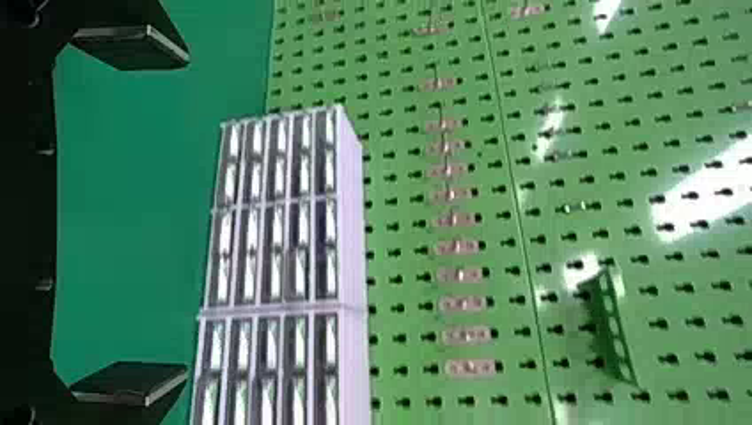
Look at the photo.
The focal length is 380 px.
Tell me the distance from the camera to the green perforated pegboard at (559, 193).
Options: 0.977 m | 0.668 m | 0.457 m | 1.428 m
0.668 m
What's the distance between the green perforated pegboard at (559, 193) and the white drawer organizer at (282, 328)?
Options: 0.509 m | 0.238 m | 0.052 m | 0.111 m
0.509 m
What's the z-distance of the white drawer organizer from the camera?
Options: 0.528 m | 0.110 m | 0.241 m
0.528 m
